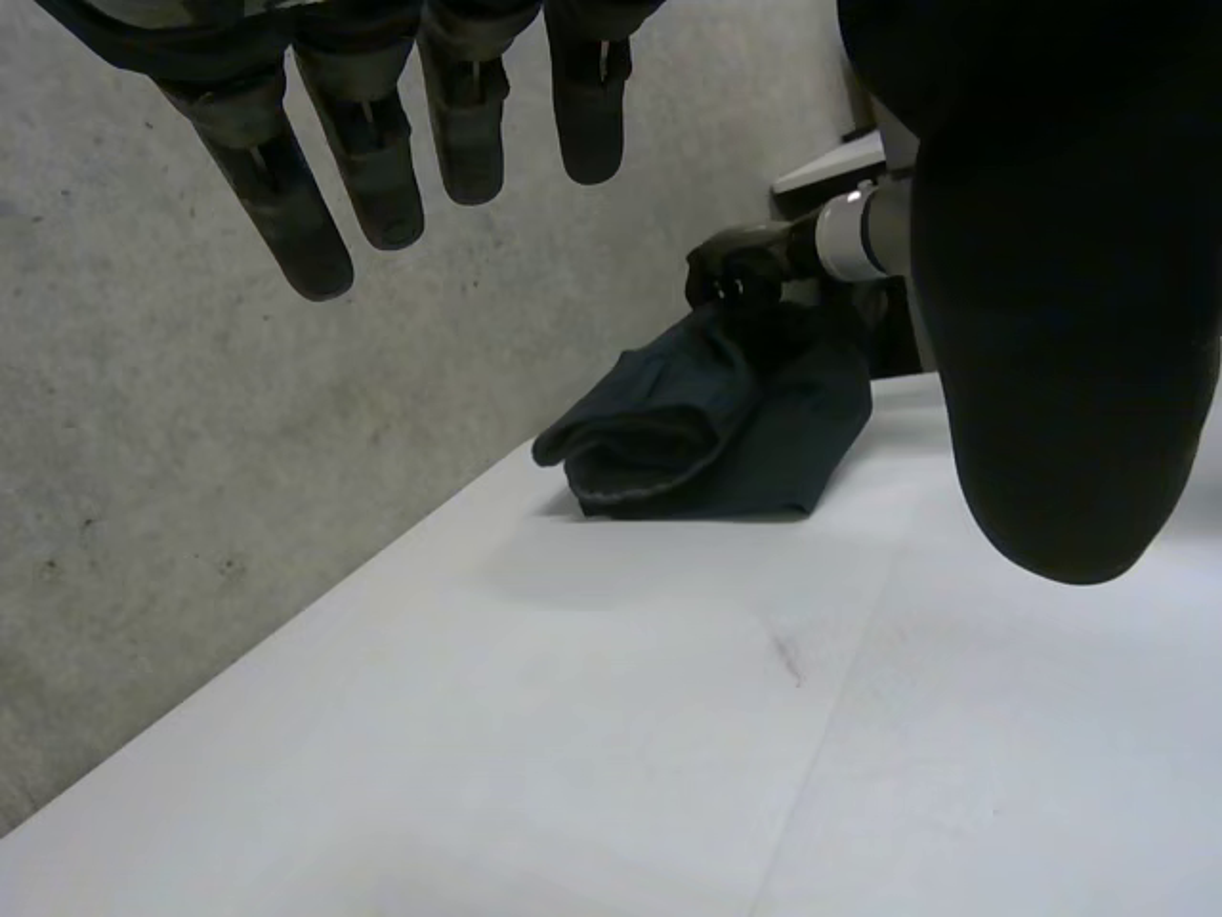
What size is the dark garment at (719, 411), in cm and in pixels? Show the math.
Real span ≈ 25.2 cm
Edge pixels: (566, 416), (870, 407)
Span in pixels = sqrt((870 - 566)^2 + (416 - 407)^2) = 304 px
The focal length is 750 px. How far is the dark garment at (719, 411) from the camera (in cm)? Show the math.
Depth = focal length * real span / span in pixels = 750 * 25.2 / 304 = 62.2 cm
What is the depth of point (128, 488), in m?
0.61
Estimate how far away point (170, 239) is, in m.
0.65
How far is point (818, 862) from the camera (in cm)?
29.3
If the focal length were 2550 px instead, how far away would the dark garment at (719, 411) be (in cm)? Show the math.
Depth = focal length * real span / span in pixels = 2550 * 25.2 / 304 = 211.4 cm
